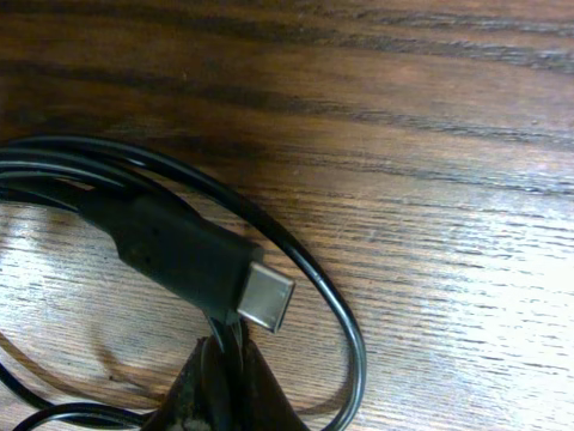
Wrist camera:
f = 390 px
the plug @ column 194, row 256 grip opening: 0.016 m
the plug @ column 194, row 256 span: 0.047 m
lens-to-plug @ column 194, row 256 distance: 0.074 m
